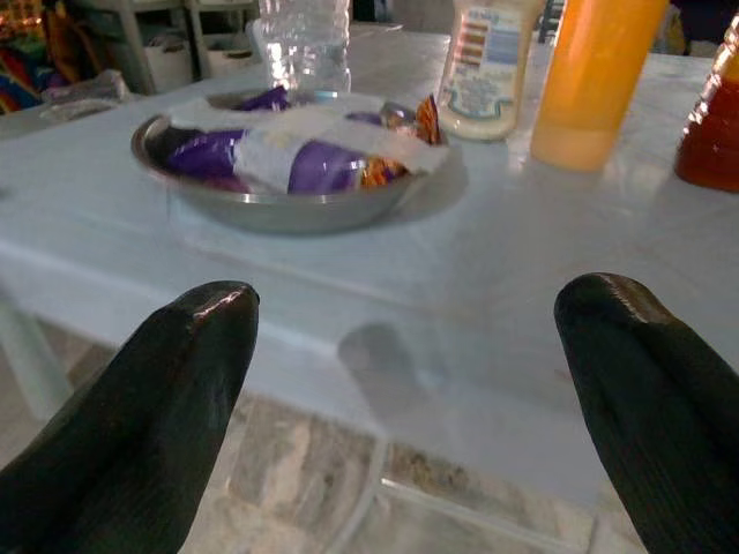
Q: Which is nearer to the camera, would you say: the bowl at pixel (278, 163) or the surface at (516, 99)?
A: bowl at pixel (278, 163)
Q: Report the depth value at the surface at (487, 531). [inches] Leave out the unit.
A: 32.8
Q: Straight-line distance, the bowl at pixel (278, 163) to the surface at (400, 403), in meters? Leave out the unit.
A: 0.122
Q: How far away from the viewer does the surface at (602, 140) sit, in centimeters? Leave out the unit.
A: 29.4
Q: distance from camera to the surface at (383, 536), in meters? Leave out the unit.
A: 0.824
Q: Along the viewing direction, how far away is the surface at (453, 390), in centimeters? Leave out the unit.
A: 15.0
